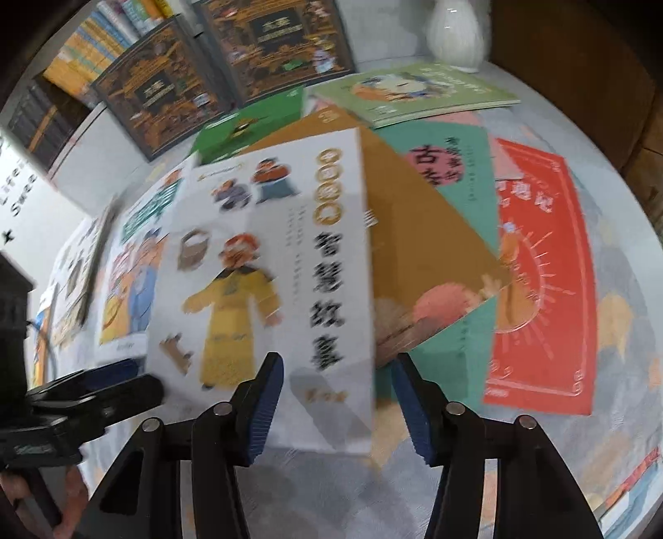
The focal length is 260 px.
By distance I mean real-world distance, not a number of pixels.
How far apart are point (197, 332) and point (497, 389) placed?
0.18m

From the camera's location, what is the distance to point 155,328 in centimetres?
15.6

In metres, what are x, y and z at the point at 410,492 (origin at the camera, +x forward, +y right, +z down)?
(0.101, 0.041, 0.106)

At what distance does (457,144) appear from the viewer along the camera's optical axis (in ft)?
0.53

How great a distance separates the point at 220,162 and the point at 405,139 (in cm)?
16.5

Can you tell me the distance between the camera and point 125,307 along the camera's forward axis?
184 millimetres

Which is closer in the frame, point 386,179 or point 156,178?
point 386,179

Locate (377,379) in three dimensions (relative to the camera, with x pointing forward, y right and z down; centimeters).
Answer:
(12.4, 2.2, 4.4)

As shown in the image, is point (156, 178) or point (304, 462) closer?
point (304, 462)

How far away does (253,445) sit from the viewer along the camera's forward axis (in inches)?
2.48

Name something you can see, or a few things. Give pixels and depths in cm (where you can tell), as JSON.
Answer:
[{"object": "orange-brown book", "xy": [419, 231], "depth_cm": 13.9}, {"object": "teal book", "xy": [460, 174], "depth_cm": 14.9}, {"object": "white vase", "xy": [456, 32]}, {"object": "red book", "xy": [543, 270], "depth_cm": 12.1}]

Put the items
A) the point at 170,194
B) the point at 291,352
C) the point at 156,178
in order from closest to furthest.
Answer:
the point at 291,352
the point at 170,194
the point at 156,178

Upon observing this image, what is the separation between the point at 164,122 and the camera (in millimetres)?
287

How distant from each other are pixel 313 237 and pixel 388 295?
0.06 metres

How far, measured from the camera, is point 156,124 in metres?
0.28

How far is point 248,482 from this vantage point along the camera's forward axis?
120mm

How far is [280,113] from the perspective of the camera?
234 mm

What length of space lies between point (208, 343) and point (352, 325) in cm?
8.9
